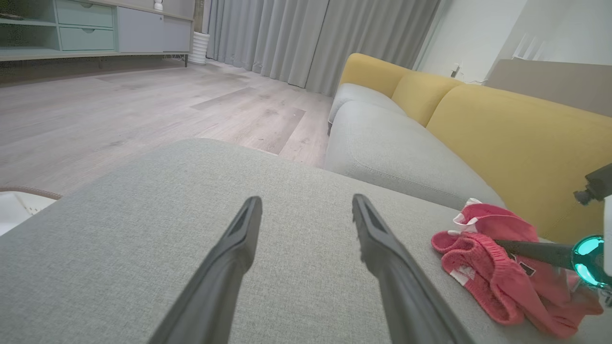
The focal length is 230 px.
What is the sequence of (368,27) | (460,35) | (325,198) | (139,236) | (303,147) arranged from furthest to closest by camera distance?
(368,27)
(460,35)
(303,147)
(325,198)
(139,236)

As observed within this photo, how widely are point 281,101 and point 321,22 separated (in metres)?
1.673

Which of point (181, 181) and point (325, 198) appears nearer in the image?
point (181, 181)

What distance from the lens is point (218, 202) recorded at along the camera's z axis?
0.310 meters

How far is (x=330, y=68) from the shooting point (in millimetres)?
3547

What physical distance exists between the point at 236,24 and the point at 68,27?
253.0cm

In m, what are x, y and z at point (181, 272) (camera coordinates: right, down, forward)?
(-0.117, 0.085, 0.218)

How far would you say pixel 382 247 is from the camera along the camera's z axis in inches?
2.94

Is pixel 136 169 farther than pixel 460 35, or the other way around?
pixel 460 35

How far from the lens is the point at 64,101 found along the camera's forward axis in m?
1.207

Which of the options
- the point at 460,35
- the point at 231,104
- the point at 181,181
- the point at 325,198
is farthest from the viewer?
the point at 460,35

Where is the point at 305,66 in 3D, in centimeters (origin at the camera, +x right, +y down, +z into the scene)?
(0.1, -178.2, 356.7)

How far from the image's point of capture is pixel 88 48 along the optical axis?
152.6 centimetres

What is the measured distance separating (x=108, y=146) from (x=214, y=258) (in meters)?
1.238

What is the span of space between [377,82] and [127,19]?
7.944 feet

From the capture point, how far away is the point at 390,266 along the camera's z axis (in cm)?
7.0

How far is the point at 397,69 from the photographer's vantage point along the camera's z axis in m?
2.610

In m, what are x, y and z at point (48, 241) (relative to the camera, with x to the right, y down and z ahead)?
(-0.252, 0.058, 0.215)

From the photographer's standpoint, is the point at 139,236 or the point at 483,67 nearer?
the point at 139,236

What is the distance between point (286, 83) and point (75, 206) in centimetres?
365.6

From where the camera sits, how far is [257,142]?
1.440m

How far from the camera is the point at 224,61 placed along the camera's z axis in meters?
3.679

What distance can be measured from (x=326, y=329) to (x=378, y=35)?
392.2cm
